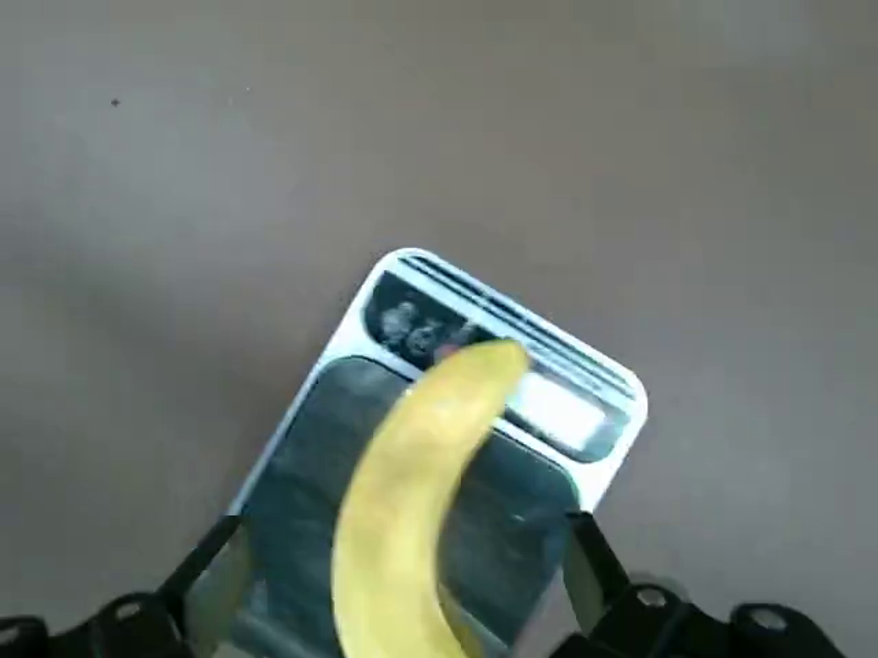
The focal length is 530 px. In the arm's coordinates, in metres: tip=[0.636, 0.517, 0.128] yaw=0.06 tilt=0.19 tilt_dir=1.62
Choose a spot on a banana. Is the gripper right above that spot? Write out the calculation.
Banana: at (412, 507)
Spot straight below the gripper: (420, 478)
Error right in the picture ≈ -0.003 m
Error up in the picture ≈ -0.012 m
Picture right, in the arm's axes = (cos(yaw), sin(yaw)) = (cos(0.06), sin(0.06)) = (0.998, 0.060)
Picture up, in the arm's axes = (-sin(yaw), cos(yaw)) = (-0.060, 0.998)
Move = error right × picture right + error up × picture up = -0.003 × (0.998, 0.060) + (-0.012) × (-0.060, 0.998) = (-0.002, -0.012) m
Target = tip + move = (0.636, 0.517) + (-0.002, -0.012) = (0.634, 0.505) m
Distance to move = √((-0.002)² + (-0.012)²) = 0.012 m
Lined up (within 0.02 m)? 0.012 < 0.02, so yes
